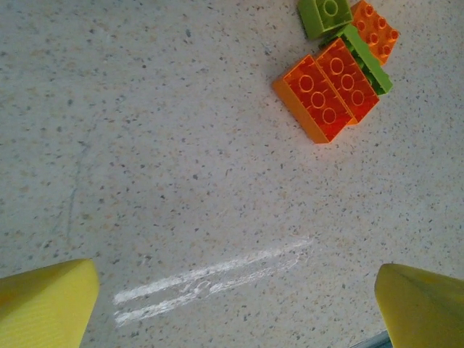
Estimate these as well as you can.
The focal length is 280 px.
(1) In the real world, how wide is the orange lego located at (312, 98), in cm? No need to be exact. Just the number.
Solution: 4
(2) How much distance separates the camera from the green brick located at (322, 16), in cm? No need to be exact. Just the number.
Solution: 22
(3) How long is the orange lego located at (312, 98) please, in cm? No need to be exact. Just the number.
Solution: 6
